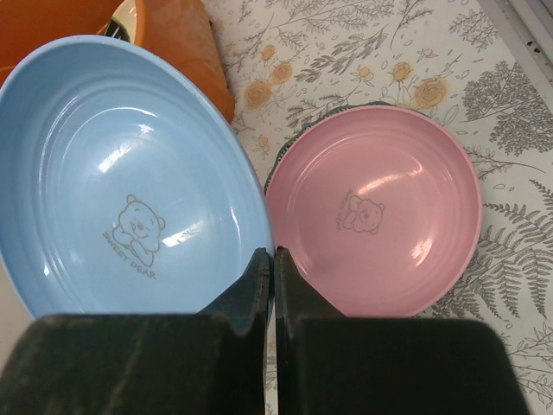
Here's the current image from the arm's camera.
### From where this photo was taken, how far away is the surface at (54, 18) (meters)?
Close to 0.477 m.

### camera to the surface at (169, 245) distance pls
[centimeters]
Somewhere near 19.0 cm.

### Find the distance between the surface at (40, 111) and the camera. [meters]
0.188 m or so.

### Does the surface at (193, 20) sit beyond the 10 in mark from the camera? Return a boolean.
true

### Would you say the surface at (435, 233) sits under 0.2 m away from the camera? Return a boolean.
false

